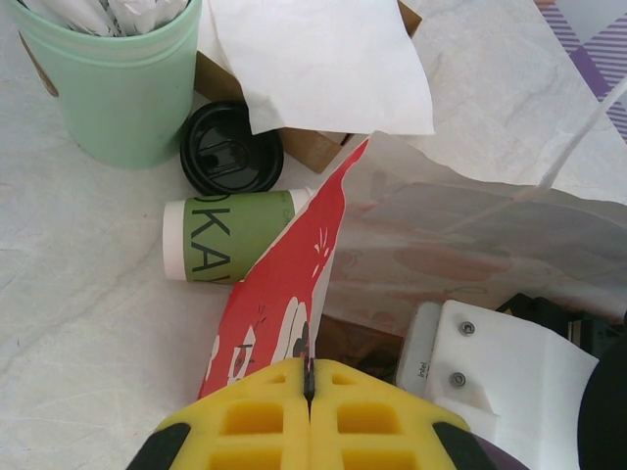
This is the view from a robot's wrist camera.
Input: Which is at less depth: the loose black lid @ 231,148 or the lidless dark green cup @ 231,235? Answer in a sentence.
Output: It looks like the lidless dark green cup is nearer.
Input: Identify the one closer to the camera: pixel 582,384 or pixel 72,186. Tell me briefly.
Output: Should be pixel 582,384.
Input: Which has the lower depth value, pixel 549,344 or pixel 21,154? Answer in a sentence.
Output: Pixel 549,344 is in front.
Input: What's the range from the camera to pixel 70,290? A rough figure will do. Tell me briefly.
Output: 30 cm or so.
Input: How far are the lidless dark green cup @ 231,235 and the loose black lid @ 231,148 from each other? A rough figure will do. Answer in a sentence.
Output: My estimate is 11 cm.
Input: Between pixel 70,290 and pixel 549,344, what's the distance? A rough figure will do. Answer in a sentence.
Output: My estimate is 32 cm.
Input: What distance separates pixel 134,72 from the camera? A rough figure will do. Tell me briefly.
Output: About 22 cm.
